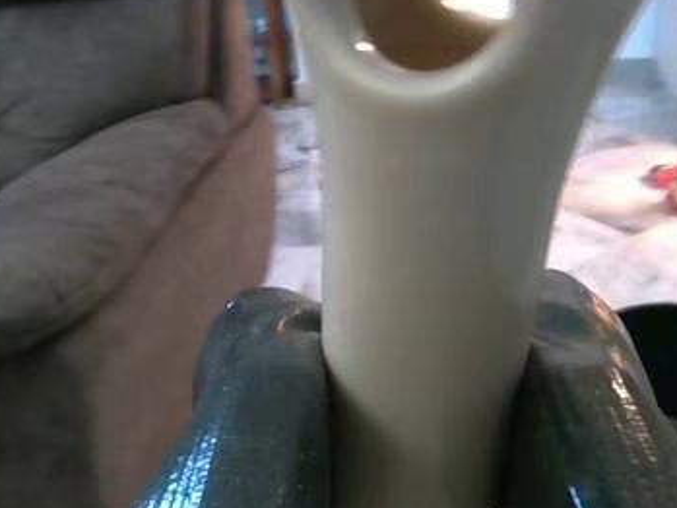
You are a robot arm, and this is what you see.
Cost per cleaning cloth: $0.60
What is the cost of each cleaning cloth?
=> $0.60
Let me know the depth of the spot at 447,206. Answer in centimeters. Just the number.
=> 6.3
How far does the surface at 485,233 lie from the point of view of this shot in centimeters? Just the number.
=> 6.4
How far is the surface at 398,443 to the spot at 447,206 in centimeters? Just the number.
=> 2.7
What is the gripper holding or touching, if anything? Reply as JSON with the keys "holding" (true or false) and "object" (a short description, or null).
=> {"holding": true, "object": "cream-coloured handle with a hole in it"}
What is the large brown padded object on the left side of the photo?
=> A sofa or armchair
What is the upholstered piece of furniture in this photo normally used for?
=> Sitting on
